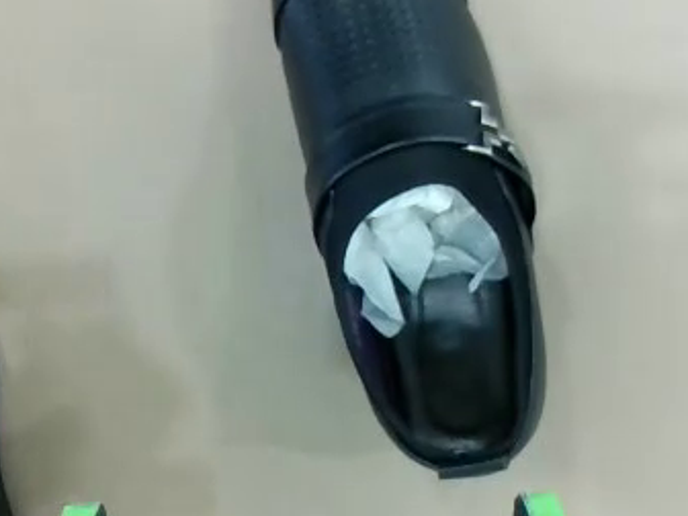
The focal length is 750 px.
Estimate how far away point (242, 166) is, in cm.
34.9
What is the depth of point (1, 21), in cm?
35.9
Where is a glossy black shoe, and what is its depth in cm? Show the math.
Location: (379, 44)
Edges: (309, 181), (509, 141)
Span in pixels = sqrt((509 - 309)^2 + (181 - 141)^2) = 204 px
True span ≈ 7.4 cm
Distance from the camera = focal length * true span / span in pixels = 750 * 7.4 / 204 = 27.2 cm
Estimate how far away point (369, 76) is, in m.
0.266
